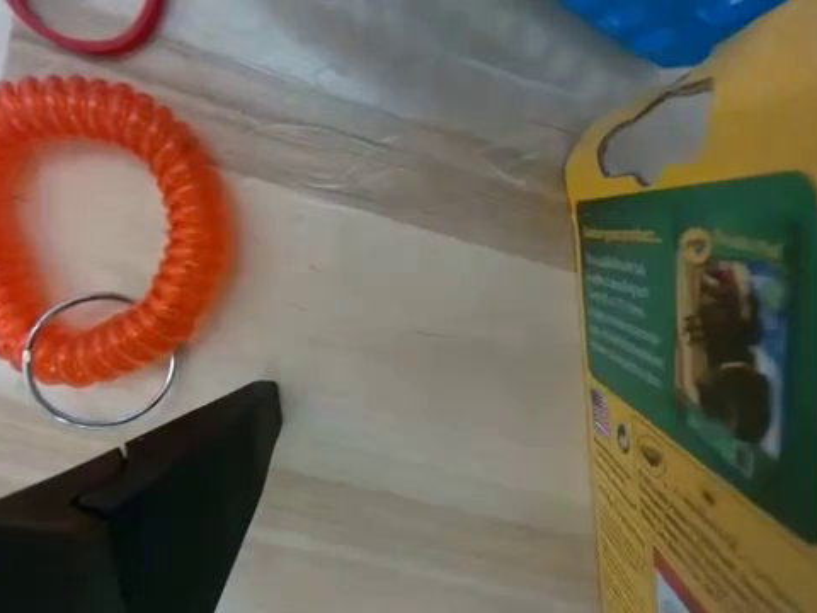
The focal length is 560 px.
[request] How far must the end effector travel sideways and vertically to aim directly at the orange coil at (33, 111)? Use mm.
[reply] The offset is 77 mm to the left and 54 mm up.
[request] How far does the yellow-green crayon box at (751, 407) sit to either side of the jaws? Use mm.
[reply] 25 mm to the right, roughly.
